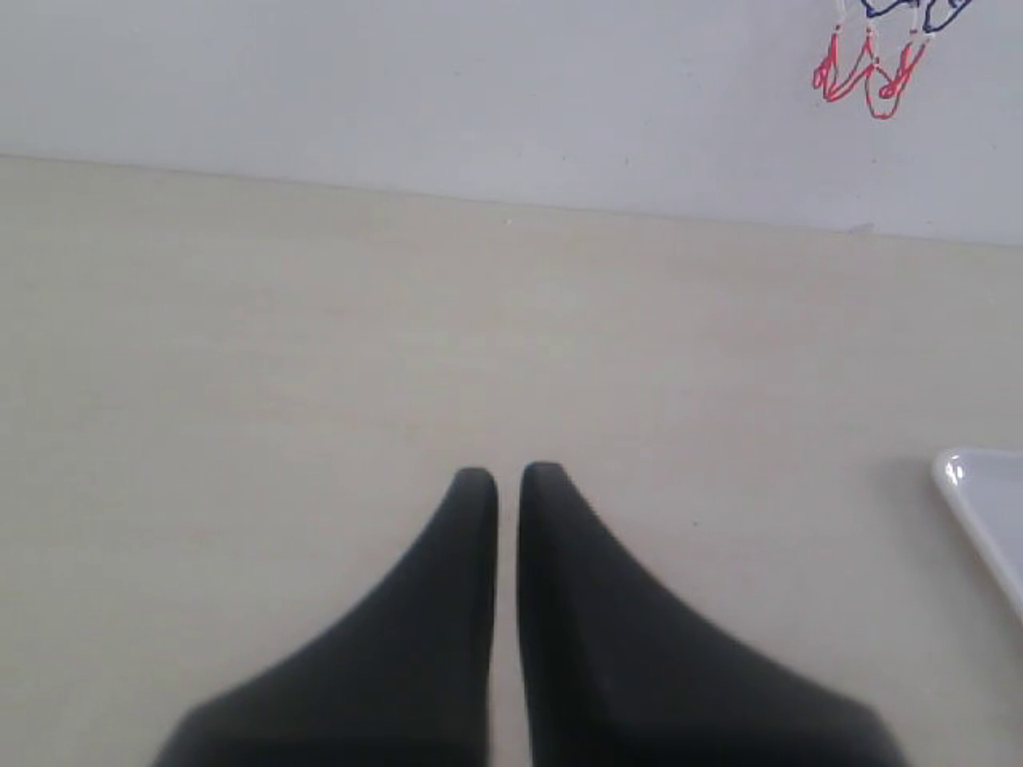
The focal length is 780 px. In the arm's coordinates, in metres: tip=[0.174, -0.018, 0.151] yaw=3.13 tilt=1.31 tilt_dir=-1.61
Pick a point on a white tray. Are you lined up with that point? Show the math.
White tray: at (979, 480)
Spot straight below the gripper: below the picture
Error right in the picture ≈ 0.274 m
Error up in the picture ≈ 0.226 m
Picture right, in the arm's axes = (cos(yaw), sin(yaw)) = (cos(3.13), sin(3.13)) = (-1.000, 0.012)
Picture up, in the arm's axes = (-sin(yaw), cos(yaw)) = (-0.012, -1.000)
Move = error right × picture right + error up × picture up = 0.274 × (-1.000, 0.012) + 0.226 × (-0.012, -1.000) = (-0.277, -0.223) m
Goal = tip + move = (0.174, -0.018) + (-0.277, -0.223) = (-0.103, -0.241) m
Distance to move = √((-0.277)² + (-0.223)²) = 0.356 m
Lined up (within 0.02 m)? 0.356 ≥ 0.02, so no
